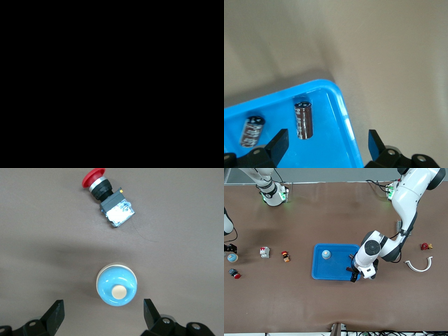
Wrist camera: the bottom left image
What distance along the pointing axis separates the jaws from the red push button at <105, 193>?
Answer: Something like 3.3 centimetres.
